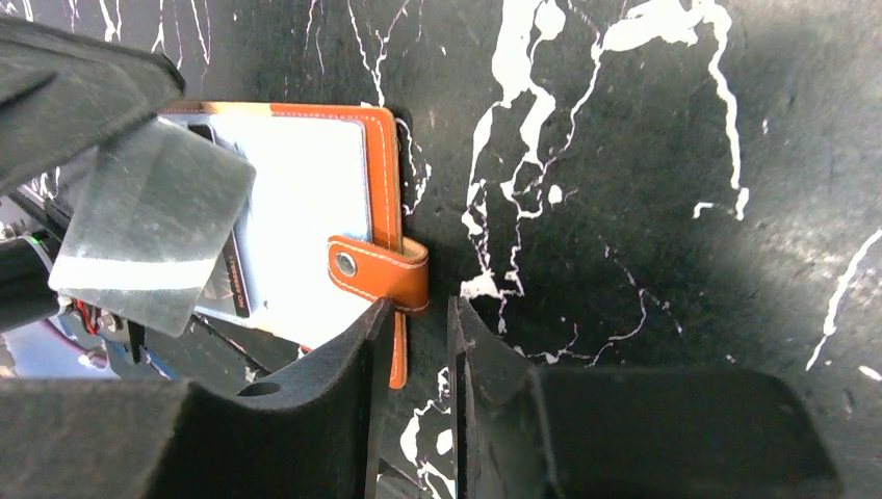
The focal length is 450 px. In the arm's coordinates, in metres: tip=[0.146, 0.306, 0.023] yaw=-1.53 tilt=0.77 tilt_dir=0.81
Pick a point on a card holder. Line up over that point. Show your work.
Card holder: pixel (371, 264)
Where the gripper would land: (418, 307)
Offset right in the picture ≈ -0.015 m
Offset up in the picture ≈ 0.013 m
Picture right, in the arm's axes = (cos(yaw), sin(yaw)) = (cos(-1.53), sin(-1.53)) = (0.041, -0.999)
Picture up, in the arm's axes = (-sin(yaw), cos(yaw)) = (0.999, 0.041)
Move = offset right × picture right + offset up × picture up = -0.015 × (0.041, -0.999) + 0.013 × (0.999, 0.041) = (0.012, 0.016) m
Target = tip + move = (0.146, 0.306) + (0.012, 0.016) = (0.158, 0.322) m
Length of the move = √(0.012² + 0.016²) = 0.02000 m
Lined up to begin with (within 0.02 m)? 0.02000 ≥ 0.02, so no
